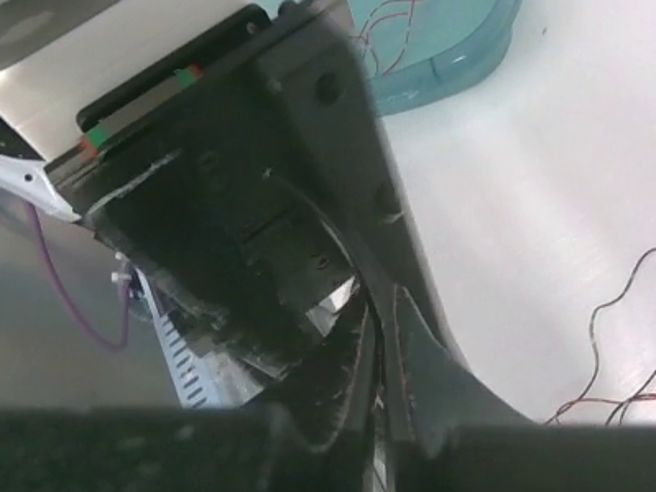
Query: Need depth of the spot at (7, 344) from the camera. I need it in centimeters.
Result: 71.7 cm
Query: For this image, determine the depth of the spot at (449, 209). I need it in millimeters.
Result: 514 mm
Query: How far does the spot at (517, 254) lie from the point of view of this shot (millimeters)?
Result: 478 mm
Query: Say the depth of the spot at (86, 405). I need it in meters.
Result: 0.638 m
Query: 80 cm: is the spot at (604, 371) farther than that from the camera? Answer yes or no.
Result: No
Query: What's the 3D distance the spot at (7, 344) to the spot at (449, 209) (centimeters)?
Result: 49.9 cm
